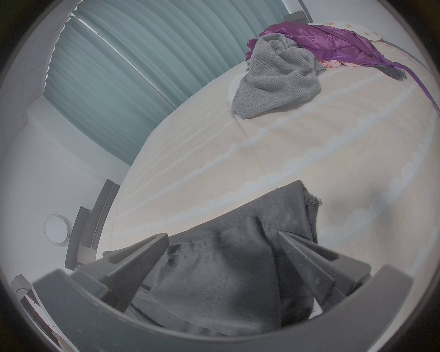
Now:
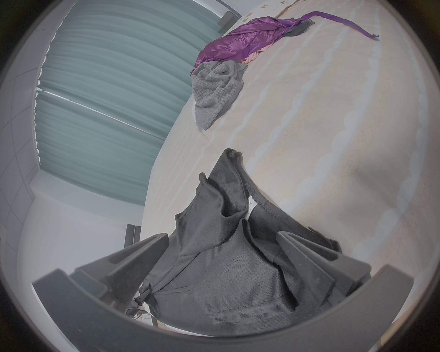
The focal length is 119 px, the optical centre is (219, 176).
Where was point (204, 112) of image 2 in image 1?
[255, 94]
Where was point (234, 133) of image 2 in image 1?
[306, 154]
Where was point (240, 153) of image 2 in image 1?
[318, 203]
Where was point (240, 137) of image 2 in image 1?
[320, 170]
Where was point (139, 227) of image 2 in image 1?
[117, 186]
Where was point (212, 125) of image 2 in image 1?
[259, 116]
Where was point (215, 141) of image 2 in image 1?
[261, 146]
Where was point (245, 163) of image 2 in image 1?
[323, 227]
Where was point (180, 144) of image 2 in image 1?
[195, 120]
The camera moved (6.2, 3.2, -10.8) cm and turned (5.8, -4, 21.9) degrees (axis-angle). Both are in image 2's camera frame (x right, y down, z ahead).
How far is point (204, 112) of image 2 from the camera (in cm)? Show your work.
Match in image 1: (255, 94)
Lens distortion: too large to triangulate
Depth by eye ≈ 30.0 cm
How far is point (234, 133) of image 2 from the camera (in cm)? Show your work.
Match in image 1: (306, 154)
Lens distortion: too large to triangulate
Depth by eye ≈ 21.8 cm
